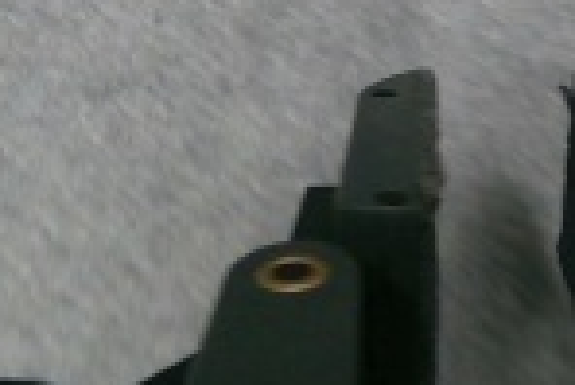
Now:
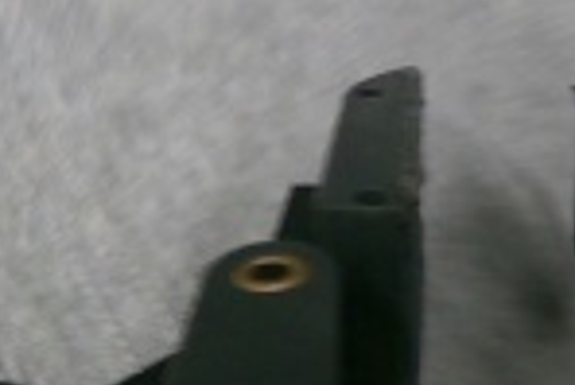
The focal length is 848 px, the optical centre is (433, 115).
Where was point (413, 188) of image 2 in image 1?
on the gripper
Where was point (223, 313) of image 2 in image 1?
on the gripper
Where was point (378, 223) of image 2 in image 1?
on the gripper
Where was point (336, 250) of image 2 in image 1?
on the gripper
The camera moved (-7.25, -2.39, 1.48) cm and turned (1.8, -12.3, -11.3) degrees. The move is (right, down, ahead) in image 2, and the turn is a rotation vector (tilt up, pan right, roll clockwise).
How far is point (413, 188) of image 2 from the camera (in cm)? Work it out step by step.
In image 1: it moves with the camera, so can't triangulate
Depth ~ 8.1 cm
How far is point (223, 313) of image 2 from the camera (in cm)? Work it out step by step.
In image 1: it moves with the camera, so can't triangulate
Depth ~ 6.5 cm
